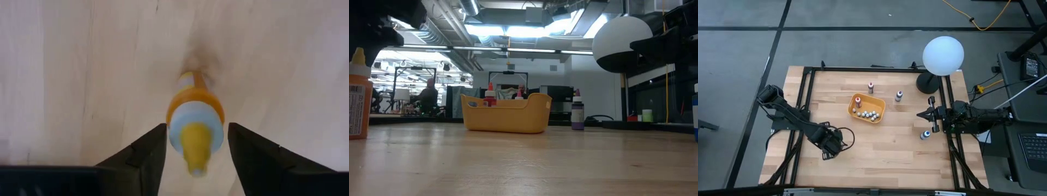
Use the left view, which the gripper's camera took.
How far off is point [198, 12] from the orange-topped bottle seen at [195, 122]?
11.4 cm
How far does the camera sit from point [331, 43]?
15.6 cm
what is distance between point [63, 114] and point [291, 40]
24.2 cm
How much extra depth does point [198, 12] have over the orange-topped bottle seen at [195, 122]?
7.2 cm
